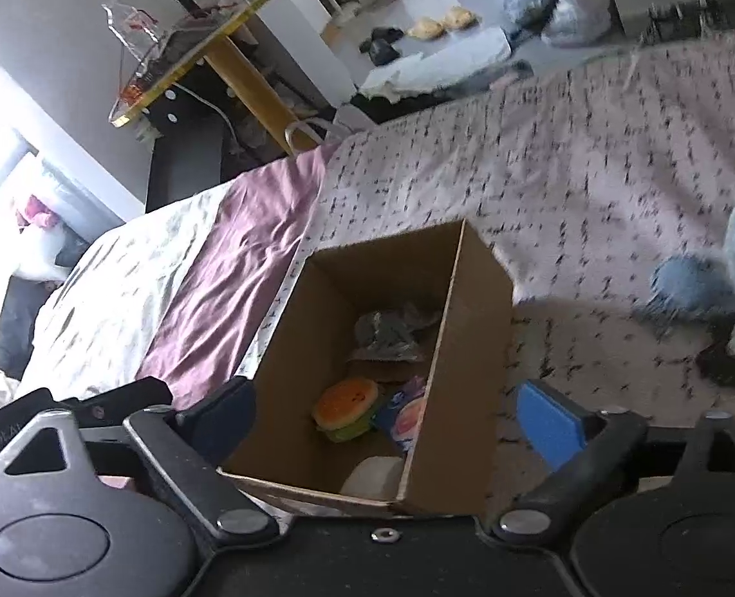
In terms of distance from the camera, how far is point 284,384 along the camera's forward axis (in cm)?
35.4

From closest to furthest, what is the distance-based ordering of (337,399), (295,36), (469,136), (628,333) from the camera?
(628,333) → (337,399) → (469,136) → (295,36)

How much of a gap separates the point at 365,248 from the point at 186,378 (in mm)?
332

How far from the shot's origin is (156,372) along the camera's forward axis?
0.644 metres

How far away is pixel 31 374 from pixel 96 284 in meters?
0.337

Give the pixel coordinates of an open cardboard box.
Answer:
(475, 307)

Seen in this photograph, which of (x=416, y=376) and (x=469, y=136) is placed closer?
(x=416, y=376)

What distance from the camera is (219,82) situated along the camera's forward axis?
1.334 meters

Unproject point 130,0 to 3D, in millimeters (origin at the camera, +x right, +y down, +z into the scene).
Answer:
(-907, -1096, 1387)

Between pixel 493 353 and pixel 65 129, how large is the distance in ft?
5.269

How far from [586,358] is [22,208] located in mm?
2660

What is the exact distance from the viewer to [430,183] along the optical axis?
1.707 ft

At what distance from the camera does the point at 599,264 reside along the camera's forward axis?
341mm

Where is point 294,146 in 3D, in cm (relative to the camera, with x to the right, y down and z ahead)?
(-16.9, -34.6, 105.2)

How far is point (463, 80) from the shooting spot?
1458 millimetres

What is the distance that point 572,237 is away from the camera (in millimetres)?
370

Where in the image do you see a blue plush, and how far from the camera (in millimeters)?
(685,285), 270 millimeters

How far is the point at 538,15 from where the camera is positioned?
4.265 feet

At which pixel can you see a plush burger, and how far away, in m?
(347, 407), 0.353 m

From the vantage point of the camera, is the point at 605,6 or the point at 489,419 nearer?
the point at 489,419

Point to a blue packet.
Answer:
[405,413]
